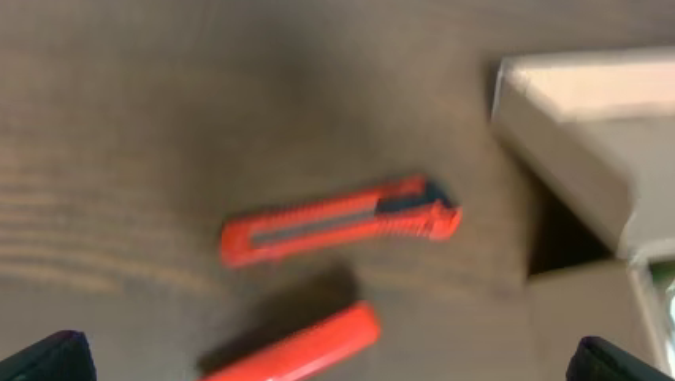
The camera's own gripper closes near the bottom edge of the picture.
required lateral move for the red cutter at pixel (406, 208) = right
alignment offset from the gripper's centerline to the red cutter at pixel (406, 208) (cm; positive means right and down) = 4.9, 8.2
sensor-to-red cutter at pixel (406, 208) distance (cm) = 31.6
